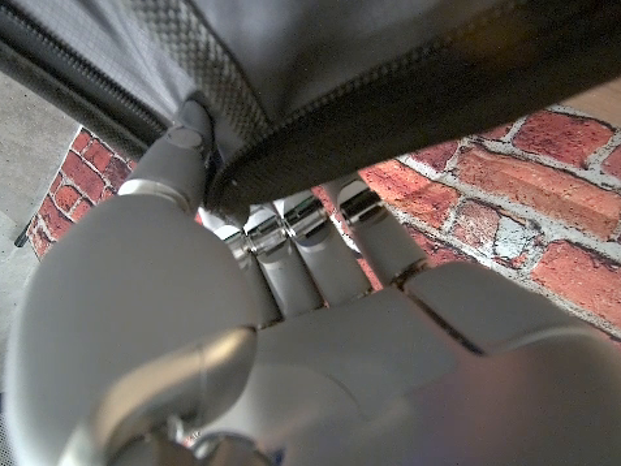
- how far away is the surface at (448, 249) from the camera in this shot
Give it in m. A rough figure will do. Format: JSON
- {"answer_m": 0.42}
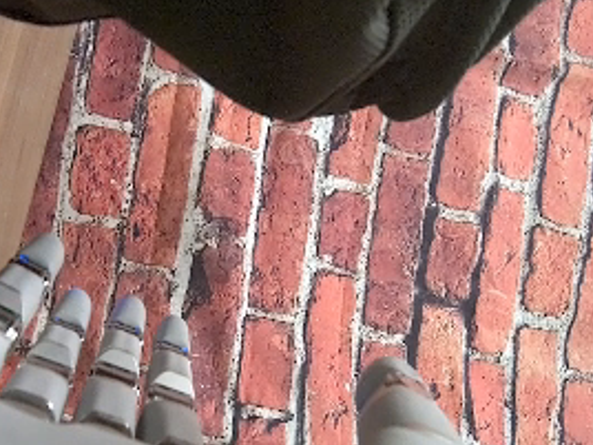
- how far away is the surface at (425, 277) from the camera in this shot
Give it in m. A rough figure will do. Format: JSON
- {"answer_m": 0.61}
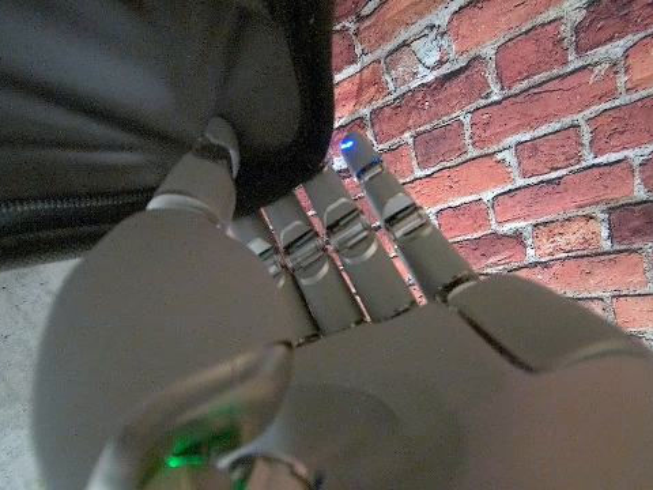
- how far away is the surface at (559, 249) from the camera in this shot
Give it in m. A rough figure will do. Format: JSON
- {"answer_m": 0.53}
